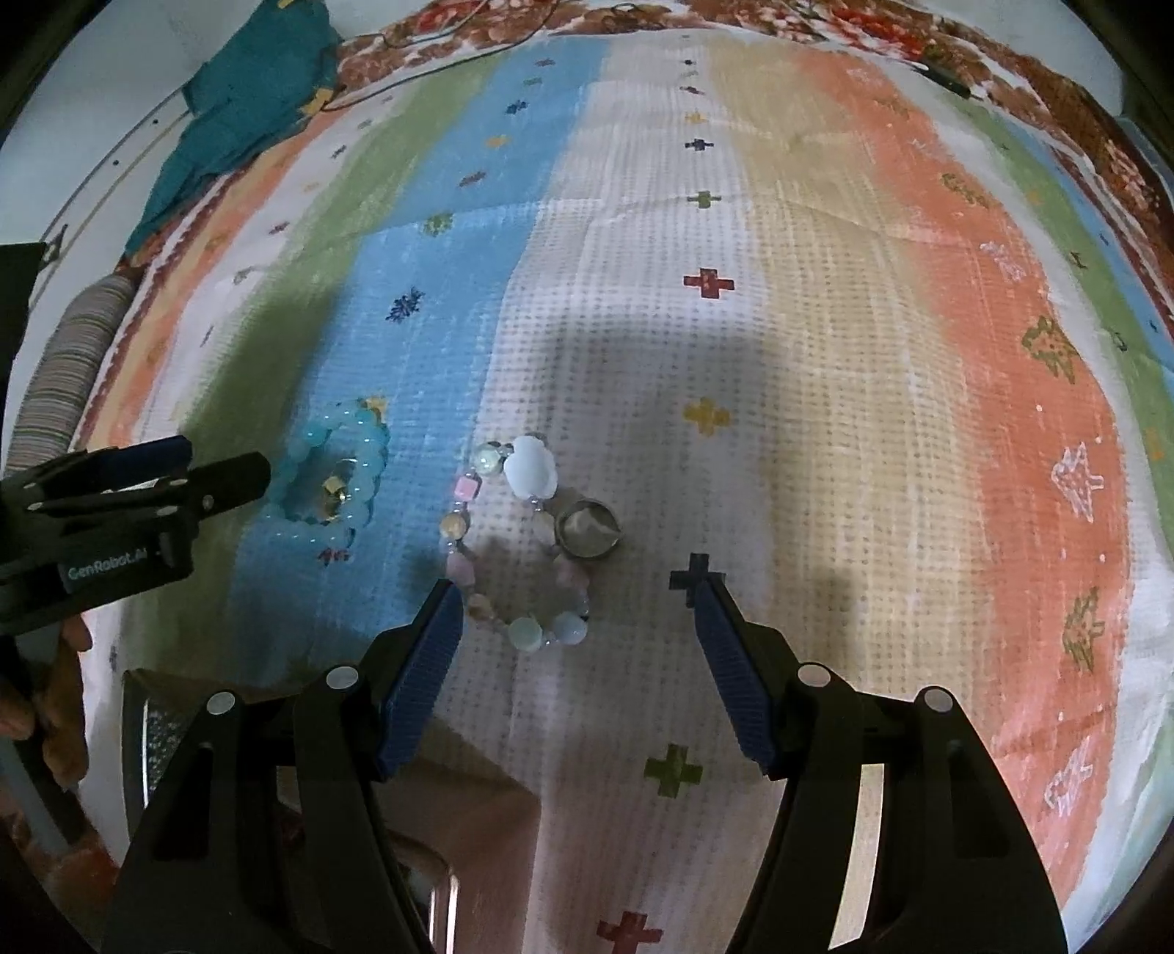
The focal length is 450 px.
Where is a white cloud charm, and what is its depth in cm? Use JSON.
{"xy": [531, 467], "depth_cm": 15.1}
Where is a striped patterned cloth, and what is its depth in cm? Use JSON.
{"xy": [843, 366], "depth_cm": 14.5}
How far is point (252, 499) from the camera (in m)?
0.14
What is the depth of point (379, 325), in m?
0.20
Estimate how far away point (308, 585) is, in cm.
15.5
